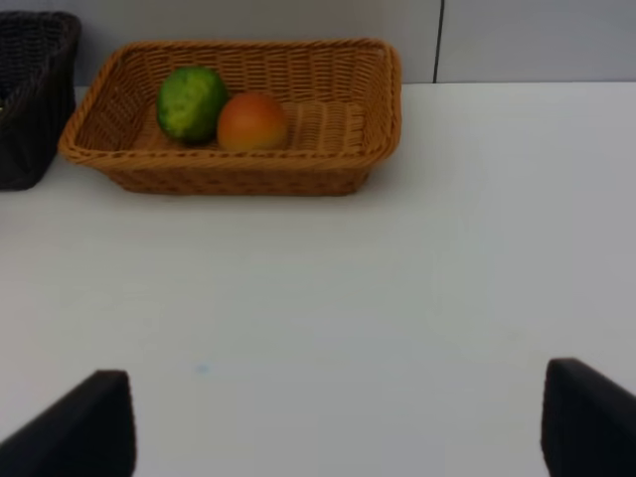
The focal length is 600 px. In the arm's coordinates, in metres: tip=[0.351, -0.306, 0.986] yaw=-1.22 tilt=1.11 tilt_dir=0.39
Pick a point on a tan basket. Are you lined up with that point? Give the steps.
Tan basket: pixel (368, 129)
Going straight down, the gripper lands: below the image
Gap right in the image: about 0.027 m
Gap up in the image: about 0.381 m
Image right, in the arm's axes = (cos(yaw), sin(yaw)) = (cos(-1.22), sin(-1.22)) = (0.344, -0.939)
Image up, in the arm's axes = (-sin(yaw), cos(yaw)) = (0.939, 0.344)
Move = gap right * image right + gap up * image up = 0.027 * (0.344, -0.939) + 0.381 * (0.939, 0.344) = (0.367, 0.106) m
Target = tip + move = (0.351, -0.306) + (0.367, 0.106) = (0.718, -0.200) m
Distance to move = sqrt(0.367^2 + 0.106^2) = 0.382 m
Lined up (within 0.02 m)? 0.382 >= 0.02, so no
